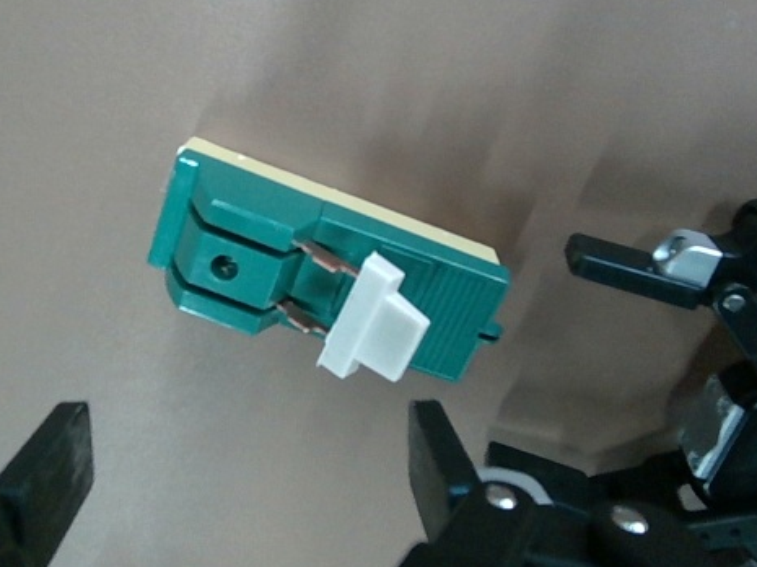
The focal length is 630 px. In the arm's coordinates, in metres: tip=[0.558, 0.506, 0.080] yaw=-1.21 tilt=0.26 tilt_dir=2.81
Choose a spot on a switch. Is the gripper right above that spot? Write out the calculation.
Switch: at (311, 281)
Spot straight below the gripper: (282, 328)
Error right in the picture ≈ 0.010 m
Error up in the picture ≈ 0.018 m
Picture right, in the arm's axes = (cos(yaw), sin(yaw)) = (cos(-1.21), sin(-1.21)) = (0.353, -0.936)
Picture up, in the arm's axes = (-sin(yaw), cos(yaw)) = (0.936, 0.353)
Move = error right * picture right + error up * picture up = 0.010 * (0.353, -0.936) + 0.018 * (0.936, 0.353) = (0.020, -0.003) m
Target = tip + move = (0.558, 0.506) + (0.020, -0.003) = (0.578, 0.503) m
Length of the move = sqrt(0.020^2 + (-0.003)^2) = 0.02022 m
Lined up (within 0.02 m)? 0.02022 >= 0.02, so no
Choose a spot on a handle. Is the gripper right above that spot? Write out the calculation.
Handle: at (373, 321)
Spot straight below the gripper: (282, 328)
Error right in the picture ≈ 0.031 m
Error up in the picture ≈ 0.016 m
Picture right, in the arm's axes = (cos(yaw), sin(yaw)) = (cos(-1.21), sin(-1.21)) = (0.353, -0.936)
Picture up, in the arm's axes = (-sin(yaw), cos(yaw)) = (0.936, 0.353)
Move = error right * picture right + error up * picture up = 0.031 * (0.353, -0.936) + 0.016 * (0.936, 0.353) = (0.026, -0.023) m
Target = tip + move = (0.558, 0.506) + (0.026, -0.023) = (0.584, 0.483) m
Length of the move = sqrt(0.026^2 + (-0.023)^2) = 0.035 m
Lined up (within 0.02 m)? 0.035 >= 0.02, so no
